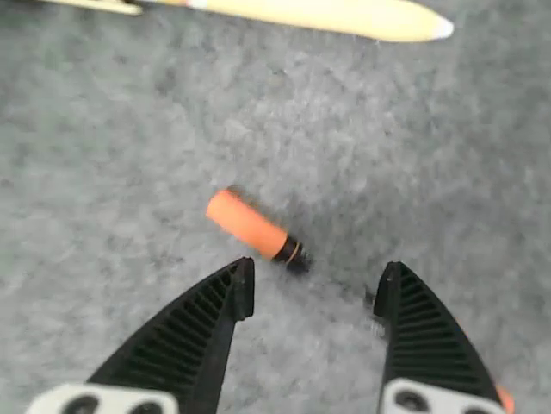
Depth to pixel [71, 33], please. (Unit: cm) 11.1 cm
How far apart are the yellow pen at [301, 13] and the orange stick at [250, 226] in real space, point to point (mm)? 64 mm
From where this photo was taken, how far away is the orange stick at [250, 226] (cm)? 12.5 cm
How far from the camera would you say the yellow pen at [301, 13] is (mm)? 109 mm
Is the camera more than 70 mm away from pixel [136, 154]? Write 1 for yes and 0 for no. 1
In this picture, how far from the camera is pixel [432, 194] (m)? 0.131 m
